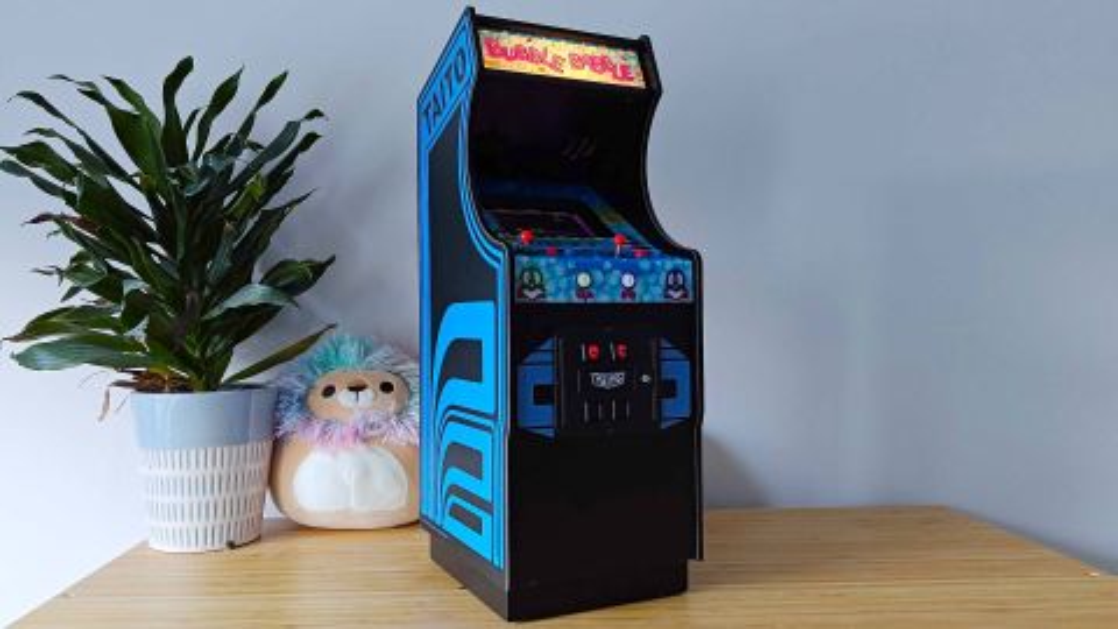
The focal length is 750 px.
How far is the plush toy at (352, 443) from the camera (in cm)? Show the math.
Edges: (340, 332), (340, 529)
Physical span ≈ 29.2 cm
Apparent span = 529 - 332 = 197 px
Distance from the camera = focal length * physical span / apparent span = 750 * 29.2 / 197 = 111.2 cm
